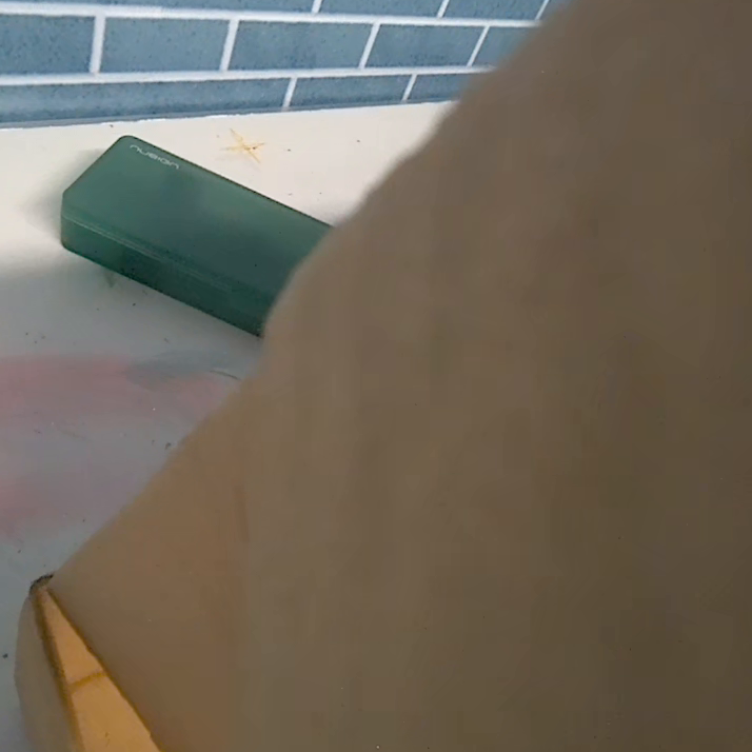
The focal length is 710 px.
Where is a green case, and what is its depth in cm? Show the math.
Location: (156, 218)
Opposite edges: (160, 291), (213, 173)
Apparent span = sqrt((213 - 160)^2 + (291 - 173)^2) = 129 px
Real span: about 6.7 cm
Depth = focal length * real span / apparent span = 710 * 6.7 / 129 = 36.9 cm
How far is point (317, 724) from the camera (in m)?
0.073
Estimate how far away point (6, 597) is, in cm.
22.9
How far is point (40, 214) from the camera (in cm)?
35.4
